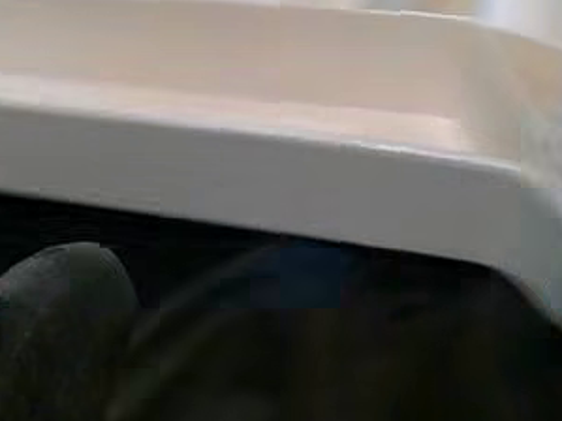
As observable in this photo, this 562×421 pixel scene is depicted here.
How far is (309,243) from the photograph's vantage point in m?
0.161

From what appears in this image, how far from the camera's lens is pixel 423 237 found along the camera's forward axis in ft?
0.455

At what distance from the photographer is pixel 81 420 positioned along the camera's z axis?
81 mm

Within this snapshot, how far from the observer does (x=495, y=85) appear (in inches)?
5.73

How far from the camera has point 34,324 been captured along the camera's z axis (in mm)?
76

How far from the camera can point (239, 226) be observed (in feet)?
0.529

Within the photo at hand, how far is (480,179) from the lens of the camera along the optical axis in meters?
0.125

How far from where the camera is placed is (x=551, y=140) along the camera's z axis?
0.131 metres
